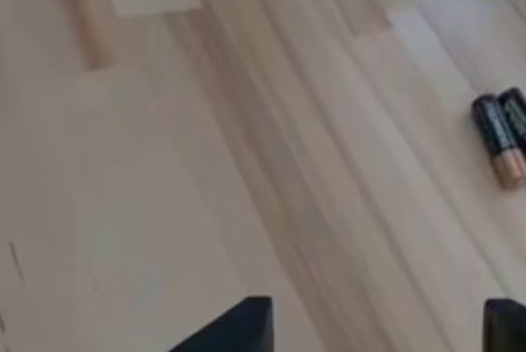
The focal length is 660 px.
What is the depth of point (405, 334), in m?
0.262
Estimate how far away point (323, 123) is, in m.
0.301
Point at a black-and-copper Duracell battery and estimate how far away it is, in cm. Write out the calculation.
Pixel: (490, 116)
Edge pixels: (481, 96), (517, 185)
Size in pixels = sqrt((517 - 481)^2 + (185 - 96)^2) = 96 px
Real size ≈ 4.8 cm
Depth = focal length * real size / size in pixels = 660 * 4.8 / 96 = 33.0 cm
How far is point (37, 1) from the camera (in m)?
0.285
